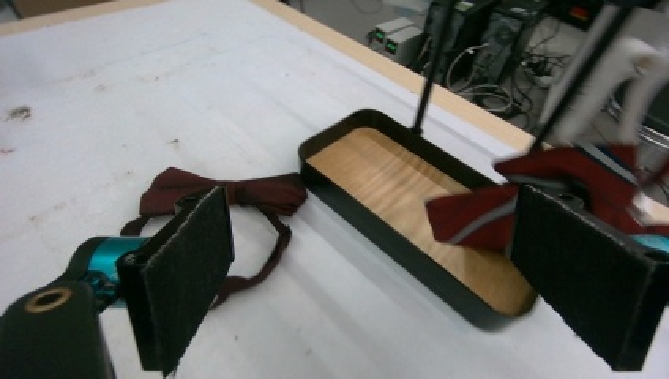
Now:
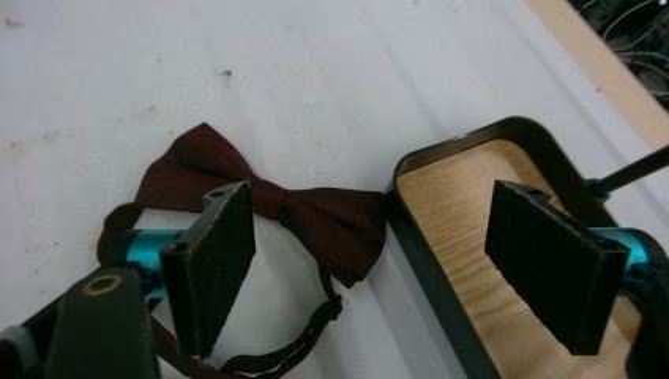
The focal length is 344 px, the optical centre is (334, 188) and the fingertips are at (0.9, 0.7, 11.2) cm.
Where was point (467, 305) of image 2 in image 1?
[370, 211]
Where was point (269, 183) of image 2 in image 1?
[224, 182]
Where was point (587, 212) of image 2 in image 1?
[419, 146]
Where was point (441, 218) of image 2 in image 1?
[338, 175]
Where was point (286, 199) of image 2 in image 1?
[238, 185]
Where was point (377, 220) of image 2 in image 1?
[300, 186]
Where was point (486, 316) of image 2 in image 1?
[383, 213]
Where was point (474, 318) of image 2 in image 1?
[376, 216]
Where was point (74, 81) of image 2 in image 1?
[66, 172]
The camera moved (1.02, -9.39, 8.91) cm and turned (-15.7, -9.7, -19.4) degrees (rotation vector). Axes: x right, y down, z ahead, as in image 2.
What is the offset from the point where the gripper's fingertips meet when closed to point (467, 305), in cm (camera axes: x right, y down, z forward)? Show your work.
In image 1: (370, 211)
Lens distortion: small
Corrected for the turn = (370, 211) rotated by (15.7, 9.7, 19.4) degrees = (437, 138)
Disparity in y = 138 - 305 = -167 px
Pixels from centre = 138 - 188 = -50 px
Depth = (focal length * move down - pixels from centre * move ahead) / disparity = (344 * (-9.39) - (-50) * 8.91) / (-167) = (-3230.16 - (-445.5)) / (-167) = -2784.66 / (-167) = 16.7 cm
Right of the camera = (x - centre x) * depth / focal length = (467 - 334) * 16.7 / 344 = 6.5 cm
Down from the camera = (y - centre y) * depth / focal length = (305 - 188) * 16.7 / 344 = 5.7 cm
From the fingertips = (right, down, depth) - fingertips = (6.5, 5.7, 16.7) - (0.9, 0.7, 11.2) = (5.6, 5.0, 5.5) cm
Between the fingers? no
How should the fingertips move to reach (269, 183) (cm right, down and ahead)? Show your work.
In image 1: (224, 182)
Lens distortion: small
Corrected for the turn = (224, 182) rotated by (15.7, 9.7, 19.4) degrees = (305, 61)
Disparity in y = 61 - 183 = -122 px
Pixels from centre = 61 - 188 = -127 px
Depth = (focal length * move down - pixels from centre * move ahead) / disparity = (344 * (-9.39) - (-127) * 8.91) / (-122) = (-3230.16 - (-1131.57)) / (-122) = -2098.59 / (-122) = 17.2 cm
Right of the camera = (x - centre x) * depth / focal length = (269 - 334) * 17.2 / 344 = -3.2 cm
Down from the camera = (y - centre y) * depth / focal length = (183 - 188) * 17.2 / 344 = -0.2 cm
From the fingertips = (right, down, depth) - fingertips = (-3.2, -0.2, 17.2) - (0.9, 0.7, 11.2) = (-4.1, -0.9, 6.0) cm
Between the fingers? no
